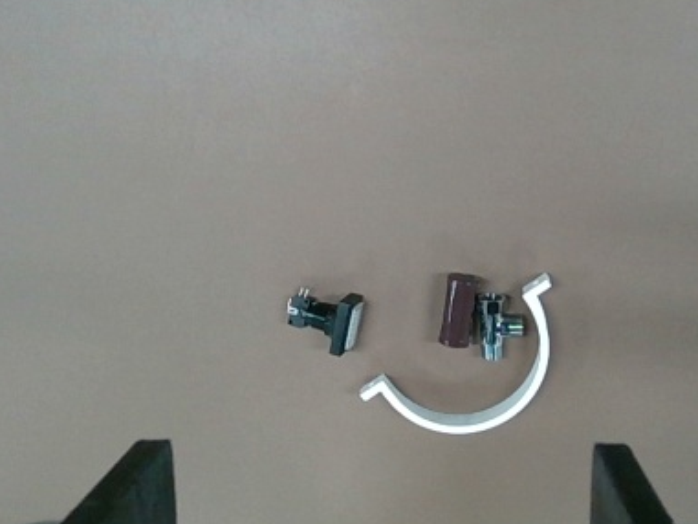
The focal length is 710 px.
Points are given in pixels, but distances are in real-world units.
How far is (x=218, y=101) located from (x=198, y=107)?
0.019m

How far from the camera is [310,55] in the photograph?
0.608 meters

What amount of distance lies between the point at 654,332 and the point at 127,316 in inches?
19.12

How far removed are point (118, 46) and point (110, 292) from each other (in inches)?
8.82

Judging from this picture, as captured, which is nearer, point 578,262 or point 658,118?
point 658,118

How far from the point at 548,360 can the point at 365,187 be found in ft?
0.748

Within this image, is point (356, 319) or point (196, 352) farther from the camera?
point (196, 352)

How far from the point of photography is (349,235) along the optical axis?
640mm

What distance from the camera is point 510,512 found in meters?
0.679

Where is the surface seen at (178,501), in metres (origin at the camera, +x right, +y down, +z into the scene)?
(-0.164, 0.233, 0.732)

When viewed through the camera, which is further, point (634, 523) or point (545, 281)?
point (545, 281)

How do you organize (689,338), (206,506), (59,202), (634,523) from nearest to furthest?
(634,523)
(689,338)
(59,202)
(206,506)

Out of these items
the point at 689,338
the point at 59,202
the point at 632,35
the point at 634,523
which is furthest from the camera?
the point at 59,202

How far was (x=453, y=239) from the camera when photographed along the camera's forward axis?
2.053ft

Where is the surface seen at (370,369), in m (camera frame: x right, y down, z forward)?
(0.022, 0.098, 0.667)

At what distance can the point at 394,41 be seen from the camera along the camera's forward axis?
0.593 meters

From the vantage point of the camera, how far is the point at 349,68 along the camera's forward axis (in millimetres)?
605

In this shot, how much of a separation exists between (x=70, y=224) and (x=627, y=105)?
51.0cm

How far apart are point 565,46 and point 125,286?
45.1 cm

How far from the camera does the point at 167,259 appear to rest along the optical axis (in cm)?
67.3

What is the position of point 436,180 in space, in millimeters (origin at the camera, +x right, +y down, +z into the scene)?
(78, -72, 616)

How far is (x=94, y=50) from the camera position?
25.12 inches

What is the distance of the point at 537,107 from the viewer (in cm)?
58.7
